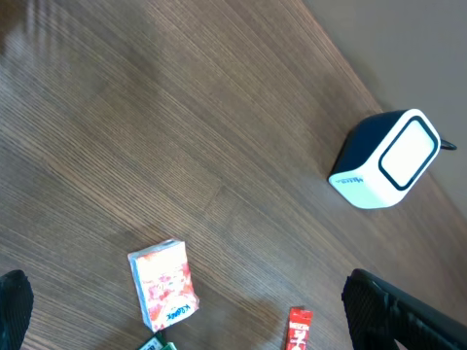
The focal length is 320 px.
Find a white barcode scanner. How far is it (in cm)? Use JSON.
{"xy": [393, 144], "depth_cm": 39.1}
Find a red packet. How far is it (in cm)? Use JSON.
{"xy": [300, 319], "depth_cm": 40.8}
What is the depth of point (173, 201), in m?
0.334
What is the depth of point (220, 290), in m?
0.357
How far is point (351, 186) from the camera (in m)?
0.423
